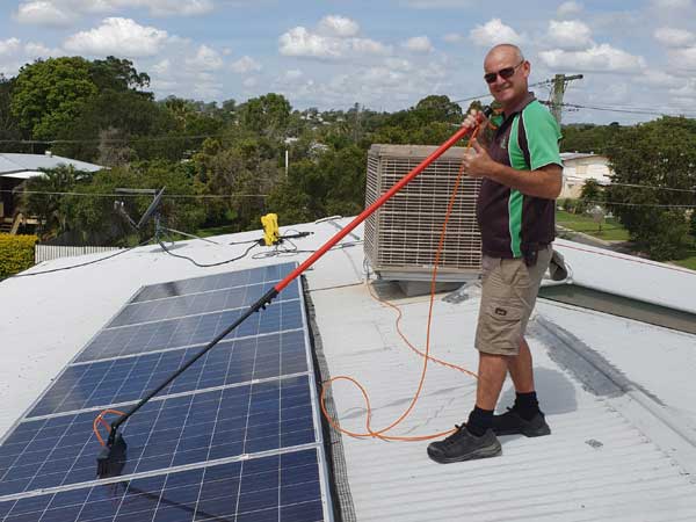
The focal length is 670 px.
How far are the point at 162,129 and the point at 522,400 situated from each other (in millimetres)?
57273

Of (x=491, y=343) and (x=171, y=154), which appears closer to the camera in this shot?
(x=491, y=343)

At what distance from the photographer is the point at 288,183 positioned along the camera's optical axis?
40688mm

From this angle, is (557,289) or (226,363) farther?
(557,289)

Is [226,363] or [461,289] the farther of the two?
[461,289]

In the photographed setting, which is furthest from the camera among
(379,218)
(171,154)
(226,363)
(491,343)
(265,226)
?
(171,154)

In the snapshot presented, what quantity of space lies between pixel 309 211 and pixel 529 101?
122ft

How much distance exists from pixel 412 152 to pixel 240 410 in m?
3.47

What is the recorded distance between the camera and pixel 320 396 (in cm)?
487

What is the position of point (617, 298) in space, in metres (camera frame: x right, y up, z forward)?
(3.18, -0.44, 7.95)

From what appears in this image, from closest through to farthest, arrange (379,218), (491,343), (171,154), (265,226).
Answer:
(491,343) → (379,218) → (265,226) → (171,154)

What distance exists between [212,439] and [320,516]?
123 cm

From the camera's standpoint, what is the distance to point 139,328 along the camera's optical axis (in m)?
6.79

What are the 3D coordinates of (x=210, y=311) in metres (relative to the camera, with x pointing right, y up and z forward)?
(-1.43, -0.52, 7.01)

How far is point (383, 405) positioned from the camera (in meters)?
4.79

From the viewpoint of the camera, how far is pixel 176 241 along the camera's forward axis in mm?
14812

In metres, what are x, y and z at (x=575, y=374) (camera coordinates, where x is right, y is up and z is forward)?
(1.72, -0.85, 5.08)

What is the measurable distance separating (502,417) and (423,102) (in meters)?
67.0

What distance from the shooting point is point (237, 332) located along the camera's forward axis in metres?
6.09

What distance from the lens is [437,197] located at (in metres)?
7.03

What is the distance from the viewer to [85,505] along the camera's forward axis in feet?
11.6

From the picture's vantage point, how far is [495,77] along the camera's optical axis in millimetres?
3654

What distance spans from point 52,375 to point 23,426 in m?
2.17
